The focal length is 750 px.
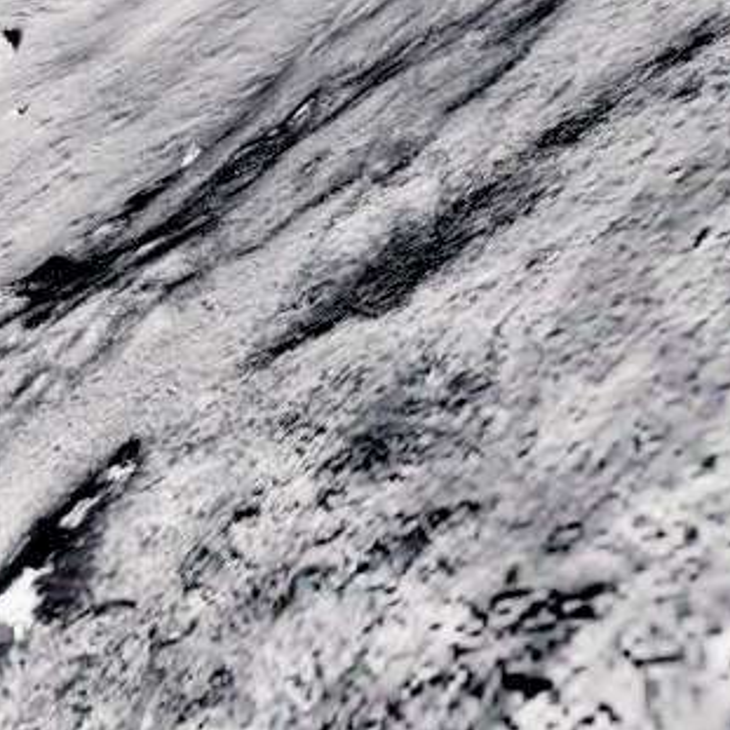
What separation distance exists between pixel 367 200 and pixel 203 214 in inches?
85.5

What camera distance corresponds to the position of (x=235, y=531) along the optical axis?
2200 millimetres

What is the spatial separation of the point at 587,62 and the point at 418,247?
969 mm

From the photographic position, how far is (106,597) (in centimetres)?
241

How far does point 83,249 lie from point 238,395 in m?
5.04

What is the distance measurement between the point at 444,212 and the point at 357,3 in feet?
19.1

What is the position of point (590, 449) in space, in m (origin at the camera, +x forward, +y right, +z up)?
(1.47, 0.46, -0.17)

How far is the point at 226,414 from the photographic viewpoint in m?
2.75

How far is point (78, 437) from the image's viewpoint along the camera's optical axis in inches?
138

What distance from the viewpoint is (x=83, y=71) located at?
5505 cm

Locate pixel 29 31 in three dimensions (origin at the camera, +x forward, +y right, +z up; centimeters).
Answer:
(6932, -2800, 2767)

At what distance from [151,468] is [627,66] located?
86.1 inches

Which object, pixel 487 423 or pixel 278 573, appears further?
pixel 278 573

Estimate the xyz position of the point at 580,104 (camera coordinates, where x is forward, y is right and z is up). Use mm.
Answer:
(2657, 759, 890)

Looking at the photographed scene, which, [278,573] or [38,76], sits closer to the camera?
[278,573]

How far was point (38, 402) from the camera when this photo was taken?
4244 mm

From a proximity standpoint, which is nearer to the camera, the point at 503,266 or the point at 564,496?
the point at 564,496

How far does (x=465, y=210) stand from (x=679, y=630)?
6.13 feet

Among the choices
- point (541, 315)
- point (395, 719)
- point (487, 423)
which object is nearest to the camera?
point (395, 719)

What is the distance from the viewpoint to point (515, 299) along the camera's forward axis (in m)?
2.01

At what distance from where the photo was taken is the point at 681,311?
1572mm

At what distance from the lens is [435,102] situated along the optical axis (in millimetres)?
3762

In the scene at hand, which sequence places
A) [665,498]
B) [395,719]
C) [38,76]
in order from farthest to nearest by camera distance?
1. [38,76]
2. [395,719]
3. [665,498]
